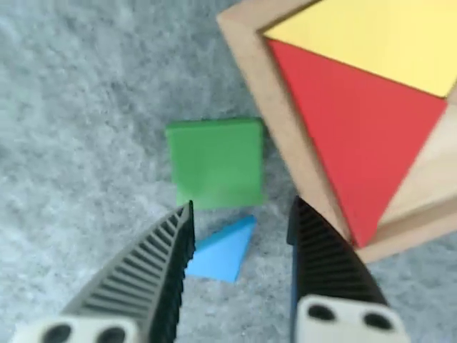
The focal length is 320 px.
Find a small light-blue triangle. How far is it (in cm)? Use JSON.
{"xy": [225, 250], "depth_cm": 13.6}
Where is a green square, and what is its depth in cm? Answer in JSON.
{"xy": [218, 163], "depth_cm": 11.8}
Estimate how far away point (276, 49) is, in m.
0.102
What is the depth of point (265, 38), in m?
0.102
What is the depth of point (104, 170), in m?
0.126
